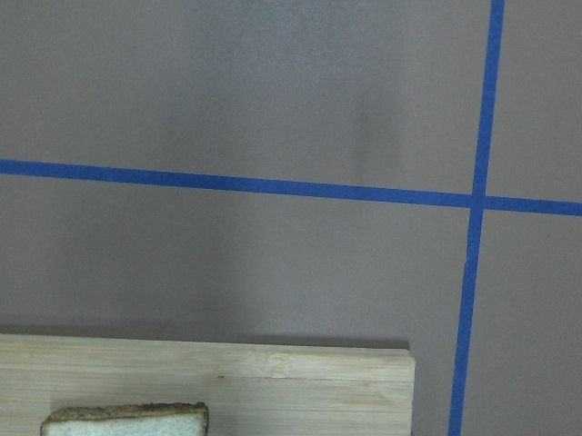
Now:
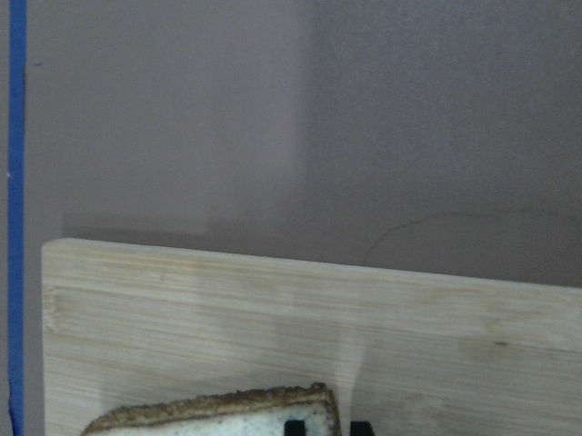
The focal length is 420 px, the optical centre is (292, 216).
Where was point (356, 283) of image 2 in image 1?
[148, 352]
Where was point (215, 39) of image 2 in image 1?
[65, 210]
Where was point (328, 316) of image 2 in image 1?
[134, 371]
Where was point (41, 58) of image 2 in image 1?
out of view
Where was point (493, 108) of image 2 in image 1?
[220, 256]
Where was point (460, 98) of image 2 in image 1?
[204, 250]
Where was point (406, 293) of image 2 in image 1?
[175, 355]
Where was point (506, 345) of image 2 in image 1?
[223, 377]
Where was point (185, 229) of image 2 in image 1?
[46, 322]
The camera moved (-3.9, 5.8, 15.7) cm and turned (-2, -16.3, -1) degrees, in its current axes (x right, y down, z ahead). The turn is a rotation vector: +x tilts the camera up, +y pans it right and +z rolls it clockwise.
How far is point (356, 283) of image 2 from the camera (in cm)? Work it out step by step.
In image 1: (148, 352)
Lens distortion: small
With the camera's turn undone = (148, 352) rotated by (2, 16.3, 1) degrees = (271, 328)
Shift in x = 271 − 356 = -85 px
Pixels from centre = 271 − 292 = -21 px
Depth = (focal length × move right − pixels from centre × move ahead) / shift = (420 × (-3.9) − (-21) × 15.7) / (-85) = (-1638 − (-329.7)) / (-85) = -1308.3 / (-85) = 15.4 cm
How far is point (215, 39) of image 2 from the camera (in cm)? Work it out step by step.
In image 1: (65, 210)
Lens distortion: small
With the camera's turn undone = (65, 210) rotated by (2, 16.3, 1) degrees = (202, 194)
Shift in y = 194 − 39 = 155 px
Pixels from centre = 194 − 216 = -22 px
Depth = (focal length × move down − pixels from centre × move ahead) / shift = (420 × 5.8 − (-22) × 15.7) / 155 = (2436 − (-345.4)) / 155 = 2781.4 / 155 = 17.9 cm
